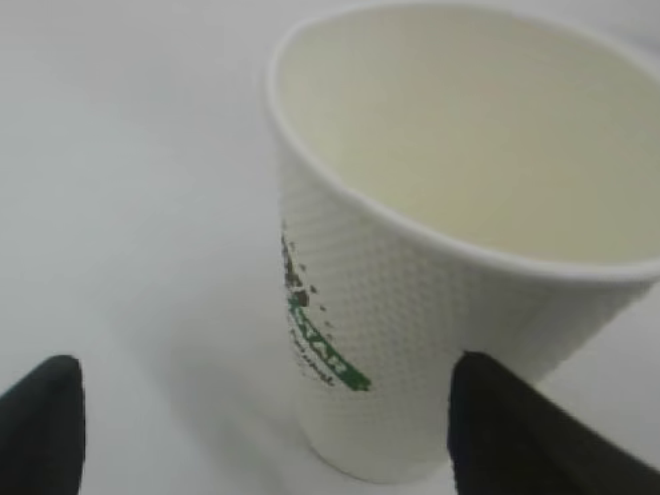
<question>Would the jaws have to travel up or down in the wrist-cam image to be aimed directly at the white paper cup at (x=458, y=254)?
A) down B) up</question>
<answer>B</answer>
<question>Determine the left-right offset of the white paper cup at (x=458, y=254) from the fingertips.
A) right 3.0 cm B) left 3.0 cm</question>
<answer>A</answer>
<question>What's the distance to the white paper cup at (x=458, y=254) from the camera position?
A) 23.1 cm B) 10.6 cm</question>
<answer>B</answer>
